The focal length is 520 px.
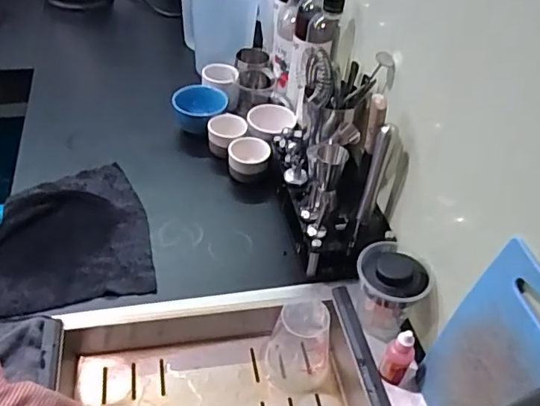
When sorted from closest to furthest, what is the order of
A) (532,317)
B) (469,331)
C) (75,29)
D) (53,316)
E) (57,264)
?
(532,317), (469,331), (53,316), (57,264), (75,29)

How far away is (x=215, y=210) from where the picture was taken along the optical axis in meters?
0.801

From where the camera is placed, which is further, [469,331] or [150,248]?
[150,248]

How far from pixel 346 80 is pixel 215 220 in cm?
29.2

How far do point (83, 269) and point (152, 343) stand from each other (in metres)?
0.137

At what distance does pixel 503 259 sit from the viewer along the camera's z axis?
470 millimetres

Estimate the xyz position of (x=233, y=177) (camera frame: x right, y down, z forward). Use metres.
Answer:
(-0.058, -0.041, 0.835)

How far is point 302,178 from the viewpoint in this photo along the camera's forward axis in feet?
2.493

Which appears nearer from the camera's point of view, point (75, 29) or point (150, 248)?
point (150, 248)

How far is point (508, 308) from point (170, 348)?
1.352 feet

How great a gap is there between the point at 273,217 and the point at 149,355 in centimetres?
27.0

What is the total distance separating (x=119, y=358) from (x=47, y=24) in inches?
35.62

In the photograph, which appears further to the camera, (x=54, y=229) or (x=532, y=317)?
(x=54, y=229)

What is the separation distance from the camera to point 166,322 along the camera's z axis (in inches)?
25.79

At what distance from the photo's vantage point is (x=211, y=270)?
2.330 ft

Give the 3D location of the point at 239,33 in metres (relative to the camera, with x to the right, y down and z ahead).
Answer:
(-0.060, -0.330, 1.013)

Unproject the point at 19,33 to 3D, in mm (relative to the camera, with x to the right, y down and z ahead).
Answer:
(-593, -400, 1234)

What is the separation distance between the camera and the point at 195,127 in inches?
35.86

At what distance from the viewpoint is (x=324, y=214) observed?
2.349 feet

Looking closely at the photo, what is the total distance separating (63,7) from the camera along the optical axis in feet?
4.004

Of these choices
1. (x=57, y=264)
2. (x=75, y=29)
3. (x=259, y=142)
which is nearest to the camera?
(x=57, y=264)

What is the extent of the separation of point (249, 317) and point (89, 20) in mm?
905

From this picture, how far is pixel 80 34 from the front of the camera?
122.4cm
